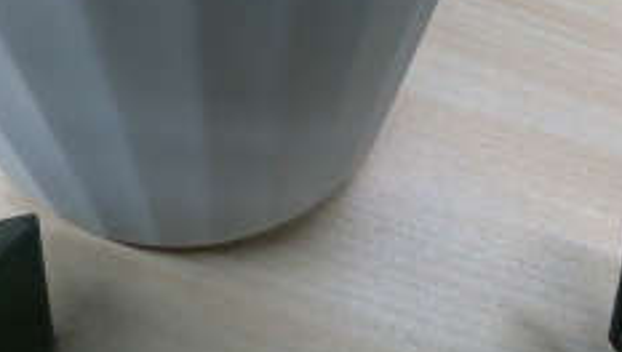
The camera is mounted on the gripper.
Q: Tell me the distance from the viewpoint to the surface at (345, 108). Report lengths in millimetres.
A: Approximately 82 millimetres.
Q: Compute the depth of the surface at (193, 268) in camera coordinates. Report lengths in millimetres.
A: The surface at (193, 268) sits about 110 millimetres away.
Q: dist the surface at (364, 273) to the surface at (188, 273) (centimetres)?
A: Looks like 3.4 centimetres.
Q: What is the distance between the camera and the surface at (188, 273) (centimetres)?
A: Estimated at 10.9 centimetres.
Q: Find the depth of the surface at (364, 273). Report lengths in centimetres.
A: Close to 11.3 centimetres.
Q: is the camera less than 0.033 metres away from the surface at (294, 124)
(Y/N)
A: N
